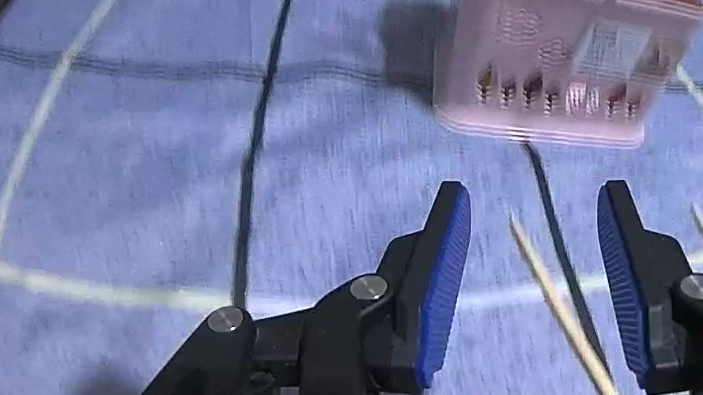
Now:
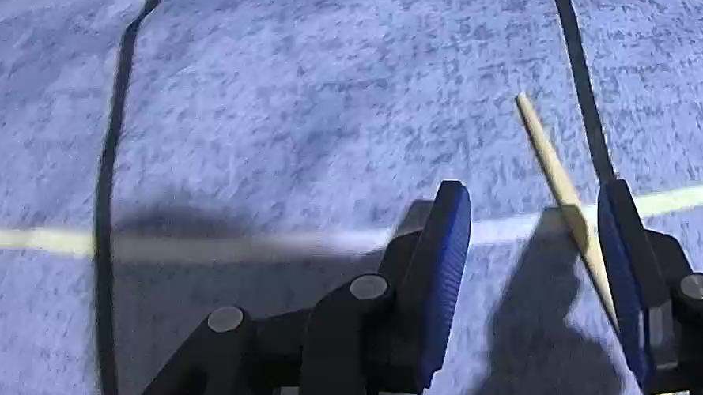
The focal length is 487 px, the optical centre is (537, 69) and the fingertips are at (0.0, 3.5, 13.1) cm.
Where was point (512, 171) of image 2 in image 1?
[509, 264]
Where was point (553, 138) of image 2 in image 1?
[533, 244]
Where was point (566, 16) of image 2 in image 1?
[538, 169]
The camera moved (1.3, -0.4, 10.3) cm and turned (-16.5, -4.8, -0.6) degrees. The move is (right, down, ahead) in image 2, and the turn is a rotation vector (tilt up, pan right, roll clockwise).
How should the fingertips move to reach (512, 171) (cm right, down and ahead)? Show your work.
Match in image 1: (509, 264)
Lens distortion: too large to triangulate
Depth ~ 14.7 cm
Right of the camera = (x - centre x) * depth / focal length = (512 - 537) * 14.7 / 487 = -0.8 cm
Down from the camera = (y - centre y) * depth / focal length = (171 - 69) * 14.7 / 487 = 3.1 cm
From the fingertips = (right, down, depth) - fingertips = (-0.8, 3.1, 14.7) - (0.0, 3.5, 13.1) = (-0.8, -0.4, 1.6) cm
Would closing now pinch that exact spot? no
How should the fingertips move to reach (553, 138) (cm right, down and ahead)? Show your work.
Match in image 1: (533, 244)
Lens distortion: too large to triangulate
Depth ~ 15.6 cm
Right of the camera = (x - centre x) * depth / focal length = (553 - 537) * 15.6 / 487 = 0.5 cm
Down from the camera = (y - centre y) * depth / focal length = (138 - 69) * 15.6 / 487 = 2.2 cm
From the fingertips = (right, down, depth) - fingertips = (0.5, 2.2, 15.6) - (0.0, 3.5, 13.1) = (0.5, -1.3, 2.5) cm
Would closing now pinch that exact spot? no
